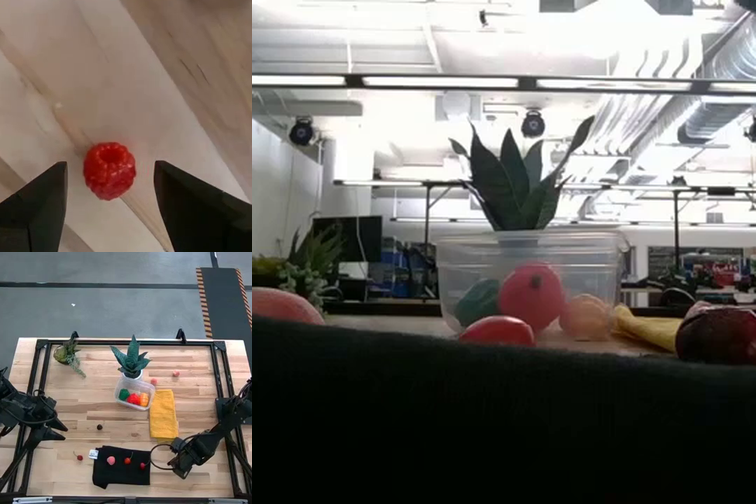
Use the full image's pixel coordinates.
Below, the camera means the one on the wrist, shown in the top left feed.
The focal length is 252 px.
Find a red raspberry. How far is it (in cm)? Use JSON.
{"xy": [109, 169], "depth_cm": 10.6}
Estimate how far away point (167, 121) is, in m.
0.114
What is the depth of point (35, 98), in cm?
11.4
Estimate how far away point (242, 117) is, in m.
0.110
